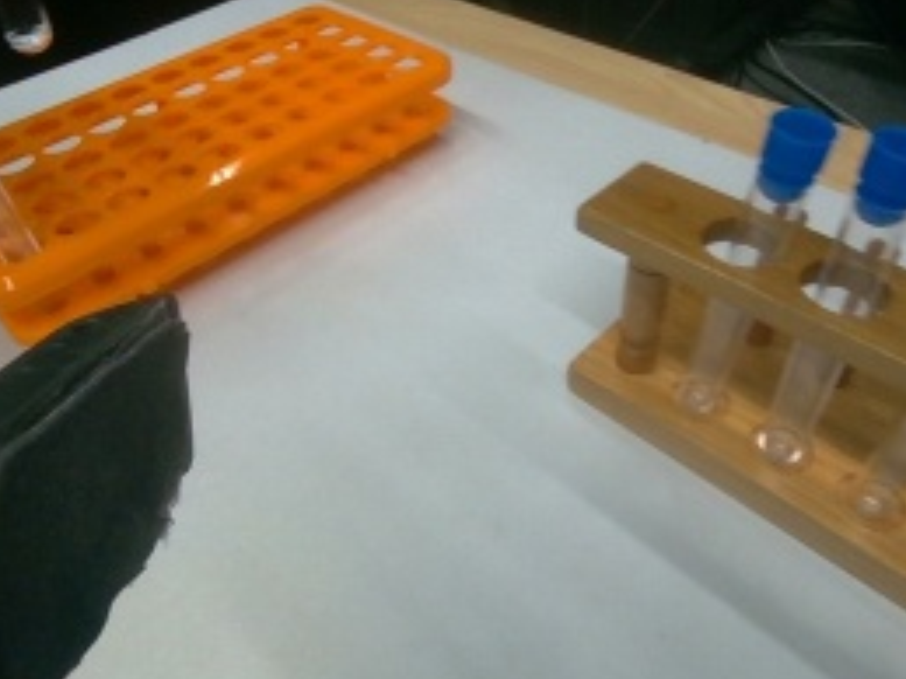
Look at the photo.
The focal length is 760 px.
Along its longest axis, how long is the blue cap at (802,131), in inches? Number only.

0.9

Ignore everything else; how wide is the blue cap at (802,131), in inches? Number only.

0.5

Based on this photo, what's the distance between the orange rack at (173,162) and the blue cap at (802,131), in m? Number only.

0.260

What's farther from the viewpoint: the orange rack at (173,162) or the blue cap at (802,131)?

orange rack

